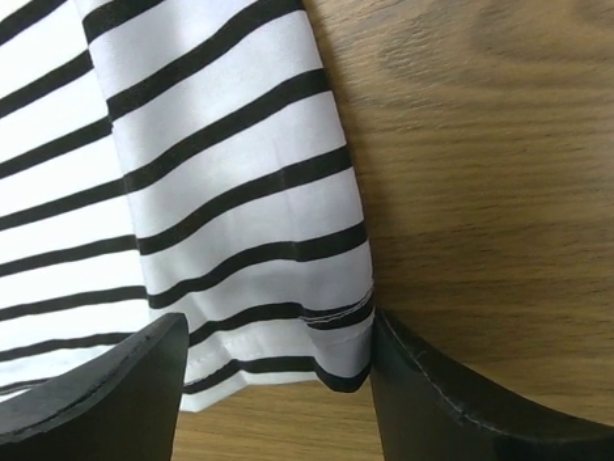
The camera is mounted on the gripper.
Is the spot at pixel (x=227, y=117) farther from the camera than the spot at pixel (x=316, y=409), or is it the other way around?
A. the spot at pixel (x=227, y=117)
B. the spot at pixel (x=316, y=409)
B
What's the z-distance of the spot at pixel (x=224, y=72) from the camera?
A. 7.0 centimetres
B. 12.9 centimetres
B
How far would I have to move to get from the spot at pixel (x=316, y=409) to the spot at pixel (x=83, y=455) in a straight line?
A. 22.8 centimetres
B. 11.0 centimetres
B
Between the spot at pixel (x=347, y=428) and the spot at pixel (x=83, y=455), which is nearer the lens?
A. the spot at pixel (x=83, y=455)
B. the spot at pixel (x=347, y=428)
A
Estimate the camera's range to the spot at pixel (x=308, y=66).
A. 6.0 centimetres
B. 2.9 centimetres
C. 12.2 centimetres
C
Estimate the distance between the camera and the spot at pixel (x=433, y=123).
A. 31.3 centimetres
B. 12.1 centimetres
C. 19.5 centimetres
B
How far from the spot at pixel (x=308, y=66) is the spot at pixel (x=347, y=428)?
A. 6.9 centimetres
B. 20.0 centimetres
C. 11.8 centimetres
C
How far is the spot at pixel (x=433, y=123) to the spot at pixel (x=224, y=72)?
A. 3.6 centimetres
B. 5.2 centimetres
B
